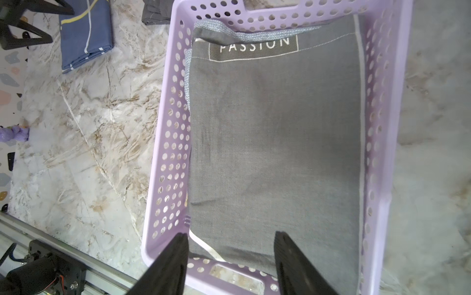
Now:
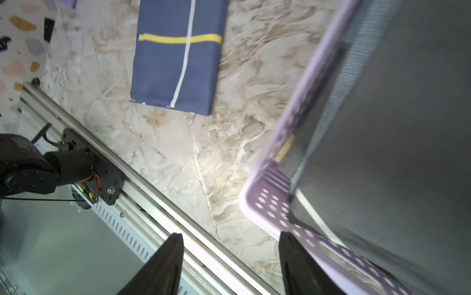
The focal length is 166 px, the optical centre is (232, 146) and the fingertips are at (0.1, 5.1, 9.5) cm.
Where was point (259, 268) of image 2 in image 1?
out of view
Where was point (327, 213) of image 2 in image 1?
[211, 239]
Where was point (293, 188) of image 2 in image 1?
[188, 229]
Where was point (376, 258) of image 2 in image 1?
[248, 262]
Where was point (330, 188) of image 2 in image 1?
[206, 219]
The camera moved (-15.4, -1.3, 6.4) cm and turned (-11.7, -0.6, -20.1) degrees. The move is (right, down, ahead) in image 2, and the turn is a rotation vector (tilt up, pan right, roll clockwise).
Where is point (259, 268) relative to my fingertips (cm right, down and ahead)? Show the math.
Match in image 1: out of view, so can't triangulate
Depth by eye ~ 25.4 cm
Right of the camera ~ 4.2 cm
Down from the camera ~ 17.3 cm
Offset = (right, down, depth) - fingertips = (4.2, 17.3, 25.4) - (0.1, 5.1, 9.5) = (4.1, 12.2, 15.9) cm
Between the fingers? no
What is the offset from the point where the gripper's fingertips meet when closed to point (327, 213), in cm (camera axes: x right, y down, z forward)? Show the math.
Match in image 1: (211, 239)
Lens distortion: small
With the camera's turn undone = (211, 239) rotated by (11.7, 0.6, 20.1) degrees = (192, 188)
Parallax in x = 192 - 327 = -135 px
Pixels from centre = 192 - 232 = -40 px
Depth = (focal length * move right - pixels from centre * move ahead) / parallax = (166 * (-15.4) - (-40) * 6.4) / (-135) = (-2556.4 - (-256)) / (-135) = -2300.4 / (-135) = 17.0 cm
Right of the camera ~ 9.8 cm
Down from the camera ~ 6.4 cm
Offset = (right, down, depth) - fingertips = (9.8, 6.4, 17.0) - (0.1, 5.1, 9.5) = (9.7, 1.3, 7.5) cm
Between the fingers? no
